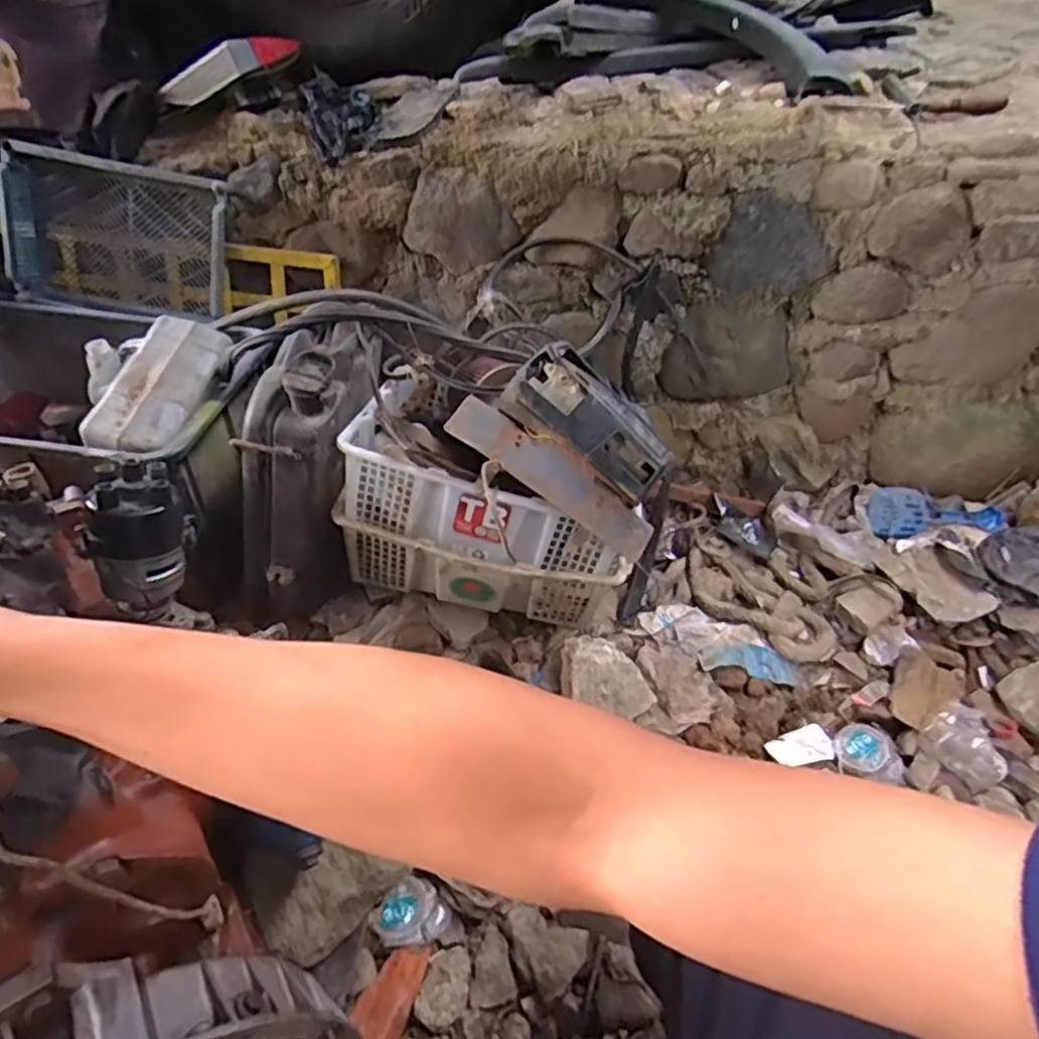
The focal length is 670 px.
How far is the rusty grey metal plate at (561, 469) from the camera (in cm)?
99.4
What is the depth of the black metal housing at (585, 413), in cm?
102.3
